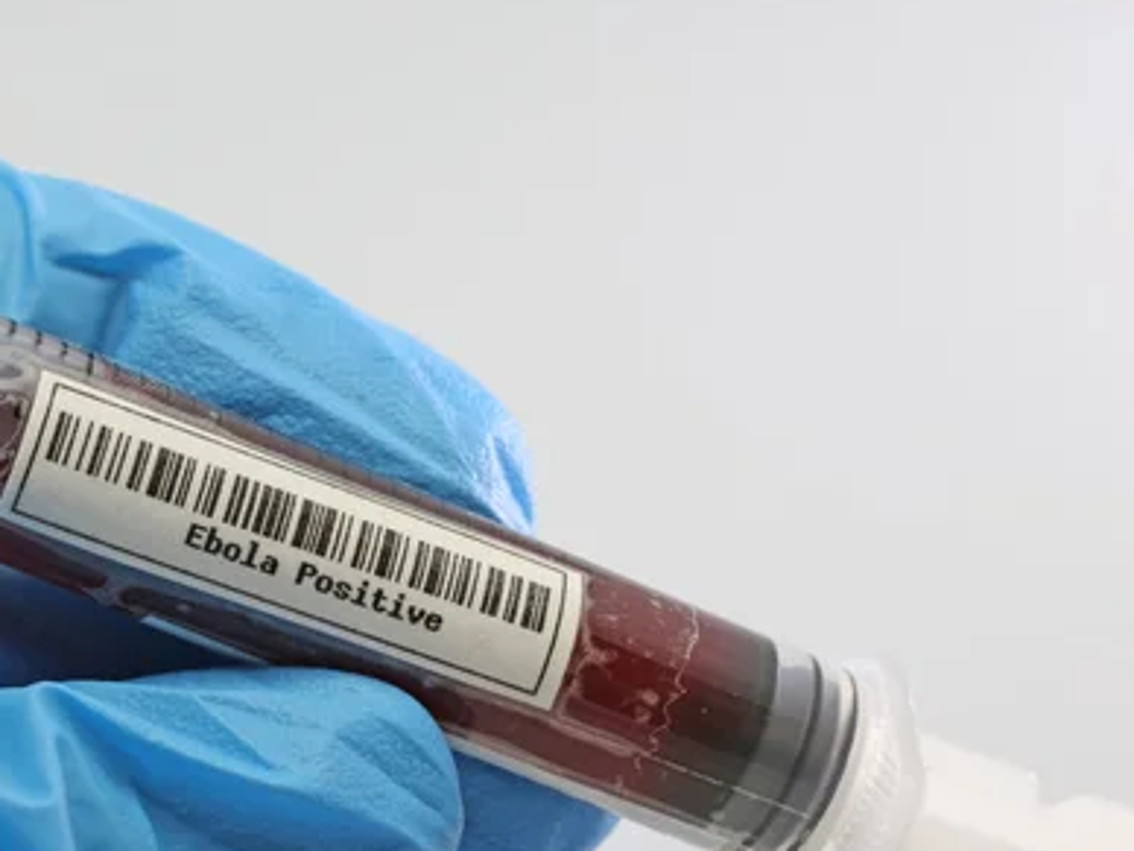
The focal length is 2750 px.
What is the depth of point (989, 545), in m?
0.23
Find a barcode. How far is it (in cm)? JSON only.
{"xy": [296, 522], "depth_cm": 16.7}
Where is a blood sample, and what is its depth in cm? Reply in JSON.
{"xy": [334, 562], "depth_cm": 16.7}
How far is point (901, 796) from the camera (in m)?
0.17
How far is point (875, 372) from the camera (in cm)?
24.5
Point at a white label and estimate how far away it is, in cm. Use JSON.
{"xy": [290, 539], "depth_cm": 16.6}
